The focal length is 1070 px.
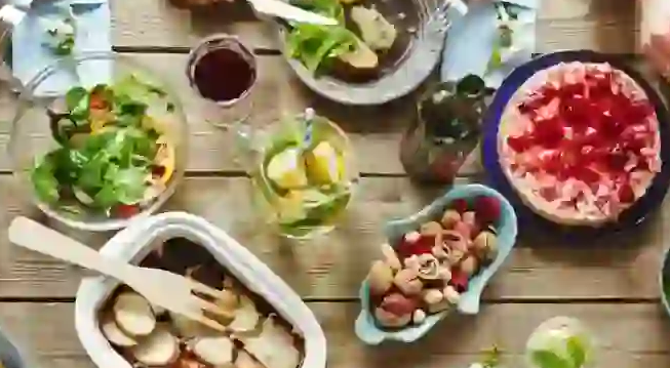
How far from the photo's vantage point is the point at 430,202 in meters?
1.26

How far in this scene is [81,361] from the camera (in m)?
1.19

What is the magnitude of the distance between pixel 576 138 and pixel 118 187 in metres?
0.53

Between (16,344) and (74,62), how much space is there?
330 mm

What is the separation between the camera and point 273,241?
1.24 metres

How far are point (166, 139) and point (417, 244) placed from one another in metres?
0.31

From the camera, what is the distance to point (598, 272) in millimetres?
1257

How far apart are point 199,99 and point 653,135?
0.53 m

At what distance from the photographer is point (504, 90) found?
1.28 metres

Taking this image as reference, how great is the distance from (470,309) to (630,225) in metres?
0.22

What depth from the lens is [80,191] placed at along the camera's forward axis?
1193 millimetres

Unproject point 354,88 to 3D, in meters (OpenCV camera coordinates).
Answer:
(0.02, -0.11, 1.26)

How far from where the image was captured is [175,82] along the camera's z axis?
4.17ft

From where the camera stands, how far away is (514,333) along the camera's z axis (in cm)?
124

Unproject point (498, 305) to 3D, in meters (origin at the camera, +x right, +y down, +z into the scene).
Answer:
(0.19, 0.14, 1.24)

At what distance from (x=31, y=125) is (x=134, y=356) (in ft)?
0.96

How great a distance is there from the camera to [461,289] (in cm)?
120

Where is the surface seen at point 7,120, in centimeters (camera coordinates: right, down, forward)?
(-38, -7, 124)
